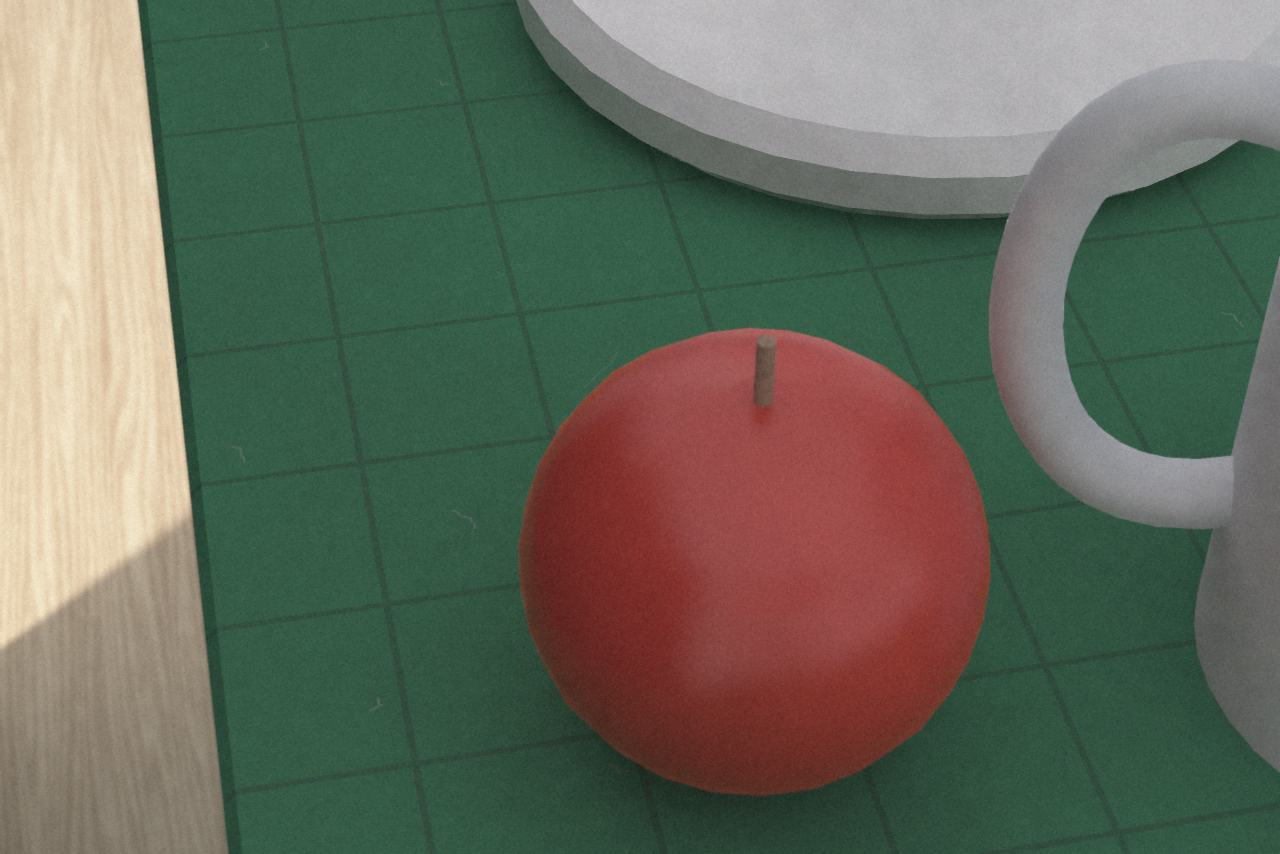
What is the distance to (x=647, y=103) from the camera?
43.5cm

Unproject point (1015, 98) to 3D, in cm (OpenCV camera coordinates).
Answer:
(6.6, -5.8, 43.0)

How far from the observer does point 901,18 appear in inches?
17.62

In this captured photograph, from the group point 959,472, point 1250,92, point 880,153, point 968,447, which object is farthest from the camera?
point 880,153

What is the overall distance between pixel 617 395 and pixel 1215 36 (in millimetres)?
178

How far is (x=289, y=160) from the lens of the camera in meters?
0.444

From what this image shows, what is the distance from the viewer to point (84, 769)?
1508mm

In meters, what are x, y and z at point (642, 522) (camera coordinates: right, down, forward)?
(0.000, 0.012, 0.305)

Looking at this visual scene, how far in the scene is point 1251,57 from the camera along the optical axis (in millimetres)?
440

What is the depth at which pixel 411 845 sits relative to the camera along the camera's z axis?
1.091ft

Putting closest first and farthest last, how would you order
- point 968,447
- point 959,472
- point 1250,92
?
point 1250,92
point 959,472
point 968,447

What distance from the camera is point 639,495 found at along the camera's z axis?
0.306m

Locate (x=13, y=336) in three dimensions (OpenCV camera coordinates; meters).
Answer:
(-0.463, -0.067, 1.801)

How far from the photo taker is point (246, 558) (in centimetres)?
37.1

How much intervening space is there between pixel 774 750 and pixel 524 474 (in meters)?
0.090

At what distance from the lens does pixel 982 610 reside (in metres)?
0.325

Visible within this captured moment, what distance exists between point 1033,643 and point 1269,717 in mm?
37

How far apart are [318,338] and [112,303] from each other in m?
1.464

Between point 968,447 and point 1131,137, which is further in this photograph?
point 968,447

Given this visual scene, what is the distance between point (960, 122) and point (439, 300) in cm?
9.6

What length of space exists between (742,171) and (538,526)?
13.0cm

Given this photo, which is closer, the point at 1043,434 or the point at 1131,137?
the point at 1131,137
